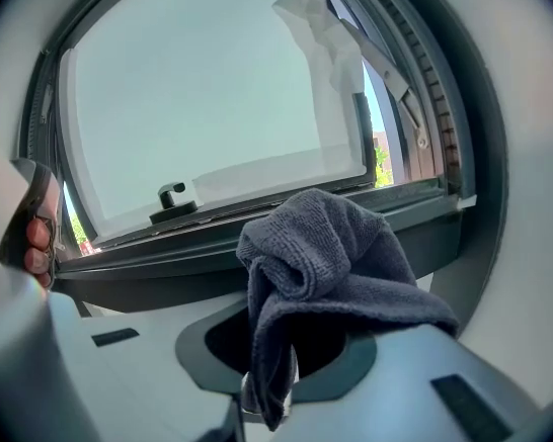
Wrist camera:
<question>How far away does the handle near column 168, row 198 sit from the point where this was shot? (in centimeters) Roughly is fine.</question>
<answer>Around 27 centimeters.</answer>
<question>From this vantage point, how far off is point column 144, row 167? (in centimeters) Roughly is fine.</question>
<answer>I'd say 28 centimeters.</answer>
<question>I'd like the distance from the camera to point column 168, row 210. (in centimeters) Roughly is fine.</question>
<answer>The depth is 27 centimeters.</answer>
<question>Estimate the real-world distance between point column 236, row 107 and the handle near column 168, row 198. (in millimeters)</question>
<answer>That's roughly 219 millimeters.</answer>
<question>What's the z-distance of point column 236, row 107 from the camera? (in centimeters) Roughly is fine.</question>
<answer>About 24 centimeters.</answer>
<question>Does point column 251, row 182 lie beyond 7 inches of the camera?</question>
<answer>Yes</answer>
